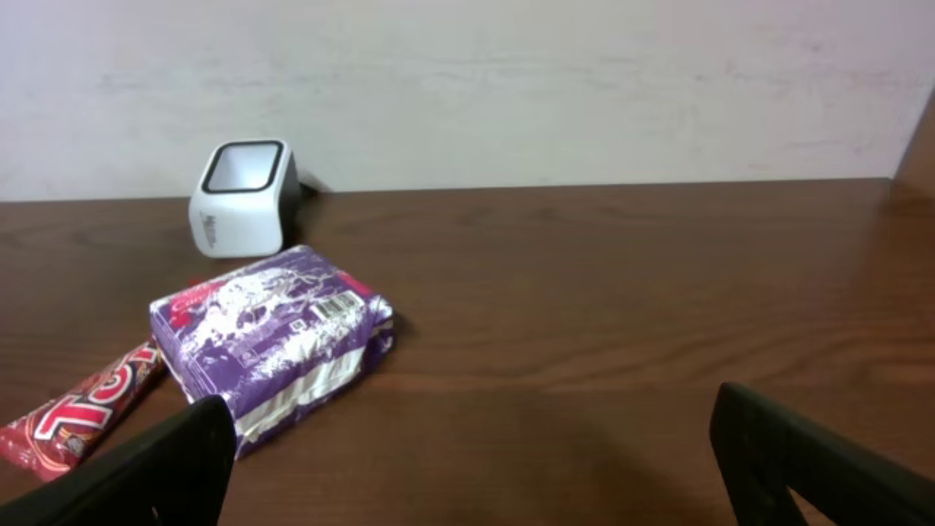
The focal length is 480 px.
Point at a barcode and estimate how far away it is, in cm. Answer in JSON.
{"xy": [342, 301], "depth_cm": 31.1}
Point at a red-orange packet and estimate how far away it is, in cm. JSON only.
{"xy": [50, 439], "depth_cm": 26.7}
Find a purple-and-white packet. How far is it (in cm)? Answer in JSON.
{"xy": [278, 330], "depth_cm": 28.2}
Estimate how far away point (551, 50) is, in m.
0.528
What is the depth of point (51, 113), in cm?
56.1
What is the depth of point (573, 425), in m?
0.290
